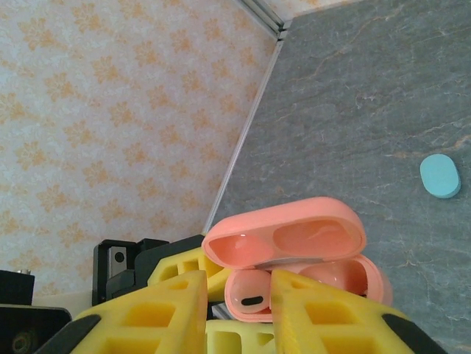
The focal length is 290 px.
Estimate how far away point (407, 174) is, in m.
0.435
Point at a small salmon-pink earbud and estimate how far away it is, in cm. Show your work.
Pixel: (251, 287)
Endpoints: (250, 270), (250, 313)
Span in the image = 313 − 270 = 43 px
True span ≈ 1.6 cm
Depth = focal length × true span / span in the image = 290 × 1.6 / 43 = 10.8 cm
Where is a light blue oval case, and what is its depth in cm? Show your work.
Pixel: (438, 172)
Endpoints: (433, 155), (447, 198)
Span in the image = √((447 − 433)² + (198 − 155)²) = 45 px
True span ≈ 6.0 cm
Depth = focal length × true span / span in the image = 290 × 6.0 / 45 = 38.7 cm
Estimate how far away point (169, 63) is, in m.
0.669
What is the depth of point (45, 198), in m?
0.578
